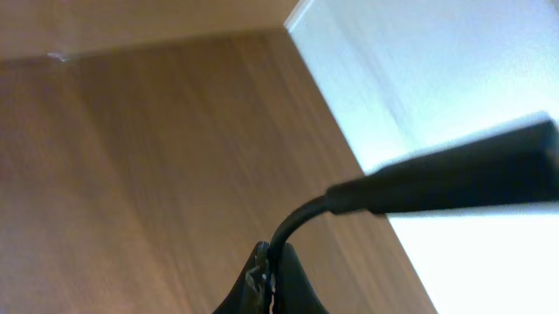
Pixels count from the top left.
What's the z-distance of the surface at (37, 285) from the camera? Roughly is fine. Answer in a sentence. Relative to the camera, the surface at (37, 285) sits at a depth of 12 in.
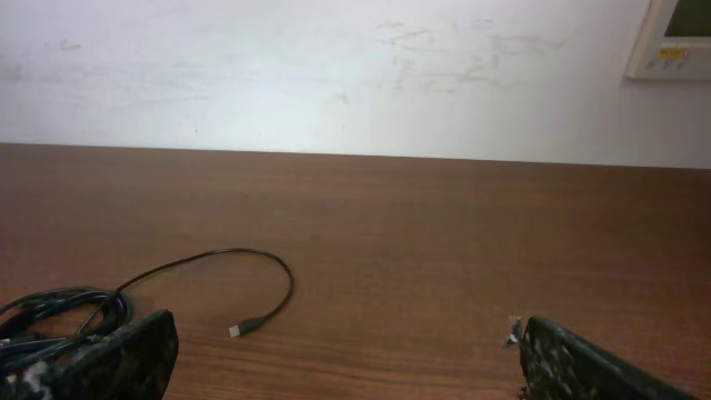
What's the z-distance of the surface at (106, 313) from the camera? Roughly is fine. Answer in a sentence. Relative to the camera, the surface at (106, 313) sits at a depth of 12 in.
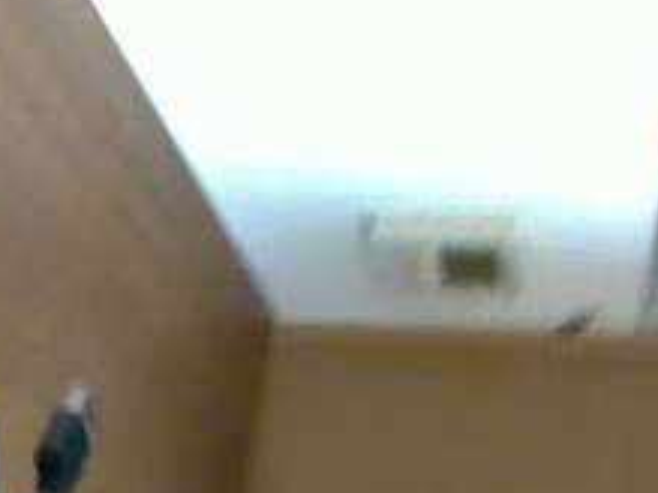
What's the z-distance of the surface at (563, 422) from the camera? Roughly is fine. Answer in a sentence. Relative to the camera, the surface at (563, 422) sits at a depth of 39 in.
